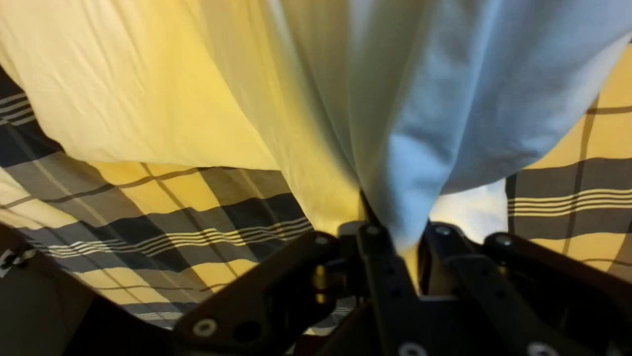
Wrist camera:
How far into the scene is pixel <53, 309>, counting from the camera in cm? A rough figure will do. Don't use digits.
Answer: one hundred ninety centimetres
Does pixel <168, 260> or pixel <567, 221> sit farther from the camera?
Answer: pixel <168, 260>
Can you estimate how far pixel <567, 221> is from pixel <86, 297> in cm? A rough figure will do. Don't use digits.
Answer: two hundred thirty-eight centimetres
distance pixel <2, 88> and pixel <147, 191>
(in cm) A rough figure will do. Don't use digits.
Answer: twenty-three centimetres
How far away does pixel <2, 88> sit from the point where this was shot in cm? A rough figure will do. Don't use digits.
Answer: forty-seven centimetres
depth check: pixel <86, 297> vs pixel <179, 193>, which is farther
Answer: pixel <86, 297>
How far does pixel <53, 309> sit from pixel <168, 260> in cm? A rough figure will do. Don't use digits.
Answer: one hundred sixty-seven centimetres
